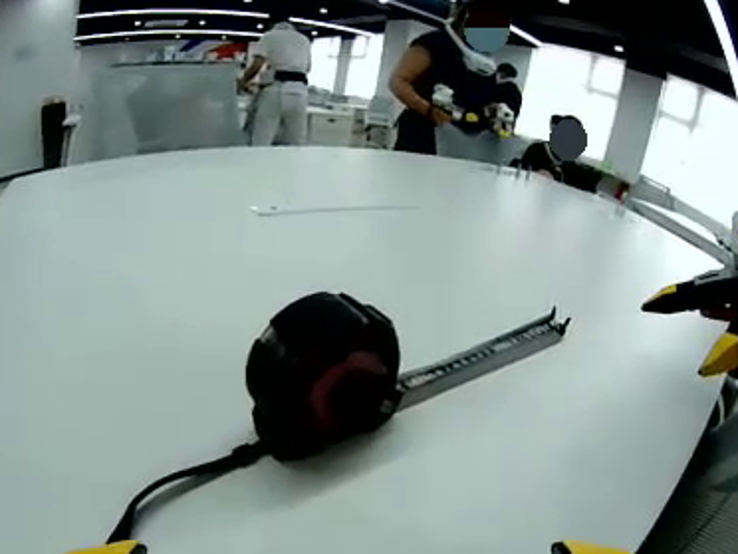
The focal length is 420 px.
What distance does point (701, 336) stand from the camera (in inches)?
20.59

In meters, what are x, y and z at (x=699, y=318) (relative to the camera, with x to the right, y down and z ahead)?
(0.610, 0.043, 0.601)

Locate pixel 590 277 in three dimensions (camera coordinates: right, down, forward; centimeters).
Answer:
(35.9, -1.3, 62.1)

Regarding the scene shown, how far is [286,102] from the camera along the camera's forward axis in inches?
100.95

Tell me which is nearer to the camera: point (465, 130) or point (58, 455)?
point (58, 455)

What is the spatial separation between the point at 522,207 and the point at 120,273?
0.91 metres

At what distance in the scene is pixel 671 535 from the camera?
7.94 inches

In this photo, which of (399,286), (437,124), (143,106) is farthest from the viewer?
(437,124)

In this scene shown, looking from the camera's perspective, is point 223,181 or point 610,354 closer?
point 610,354

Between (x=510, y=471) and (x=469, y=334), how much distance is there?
160 mm

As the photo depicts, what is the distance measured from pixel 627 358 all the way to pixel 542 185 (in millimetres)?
1289

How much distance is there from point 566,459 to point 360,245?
1.190ft

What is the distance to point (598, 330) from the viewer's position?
44.6cm

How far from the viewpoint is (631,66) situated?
14.171ft

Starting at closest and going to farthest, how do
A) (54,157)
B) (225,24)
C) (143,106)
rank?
(143,106), (54,157), (225,24)

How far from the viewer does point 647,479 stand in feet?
0.77

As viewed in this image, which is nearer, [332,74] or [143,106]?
[143,106]

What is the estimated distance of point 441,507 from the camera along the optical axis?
20.2cm

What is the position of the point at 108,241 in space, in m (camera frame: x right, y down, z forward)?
(-0.319, -0.058, 0.449)

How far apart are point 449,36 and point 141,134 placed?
120.2 cm

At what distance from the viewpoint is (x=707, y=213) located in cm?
384.7

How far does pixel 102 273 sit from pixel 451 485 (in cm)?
38.7

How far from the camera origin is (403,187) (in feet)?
2.95
